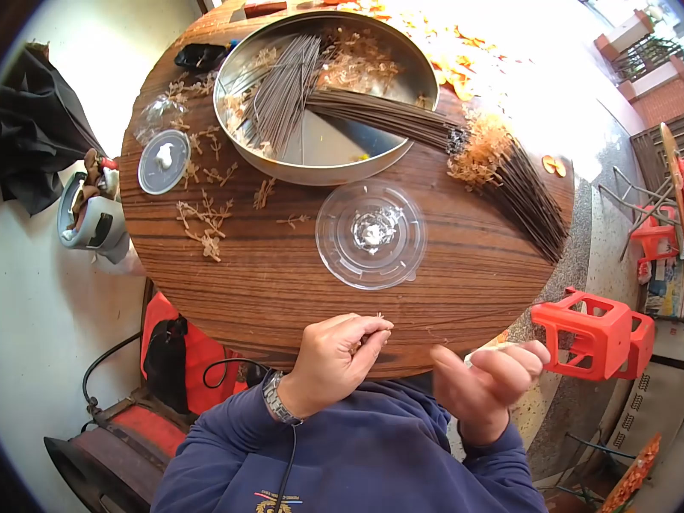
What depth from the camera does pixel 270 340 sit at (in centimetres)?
31.7

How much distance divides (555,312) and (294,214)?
4.023 feet

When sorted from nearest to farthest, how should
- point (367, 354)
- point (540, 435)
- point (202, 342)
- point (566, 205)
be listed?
point (367, 354), point (566, 205), point (202, 342), point (540, 435)

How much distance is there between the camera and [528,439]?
98.8cm

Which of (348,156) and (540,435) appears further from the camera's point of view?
(540,435)

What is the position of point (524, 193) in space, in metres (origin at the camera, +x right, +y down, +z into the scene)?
(0.277, -0.100, 0.320)

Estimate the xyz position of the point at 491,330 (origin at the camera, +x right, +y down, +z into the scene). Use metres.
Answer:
(0.224, 0.111, 0.336)

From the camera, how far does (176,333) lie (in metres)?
0.515

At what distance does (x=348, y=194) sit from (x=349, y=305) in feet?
0.460

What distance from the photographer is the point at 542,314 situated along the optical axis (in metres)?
0.939

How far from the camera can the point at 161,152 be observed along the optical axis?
0.998 feet

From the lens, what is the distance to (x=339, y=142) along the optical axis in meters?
0.327

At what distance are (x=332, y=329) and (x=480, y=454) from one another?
13.20 inches

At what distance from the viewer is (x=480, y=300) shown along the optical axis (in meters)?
0.337

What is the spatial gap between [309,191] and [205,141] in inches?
7.05

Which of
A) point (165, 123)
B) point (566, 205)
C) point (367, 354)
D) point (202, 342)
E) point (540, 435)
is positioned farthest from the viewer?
point (540, 435)

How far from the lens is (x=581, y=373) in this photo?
2.289 feet

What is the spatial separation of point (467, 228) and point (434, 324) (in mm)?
144

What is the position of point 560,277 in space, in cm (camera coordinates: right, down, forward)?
(117.1, 10.5, 104.2)

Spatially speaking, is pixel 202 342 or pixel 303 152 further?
pixel 202 342

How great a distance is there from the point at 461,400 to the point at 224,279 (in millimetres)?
298

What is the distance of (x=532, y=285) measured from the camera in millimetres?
340

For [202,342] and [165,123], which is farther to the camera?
[202,342]
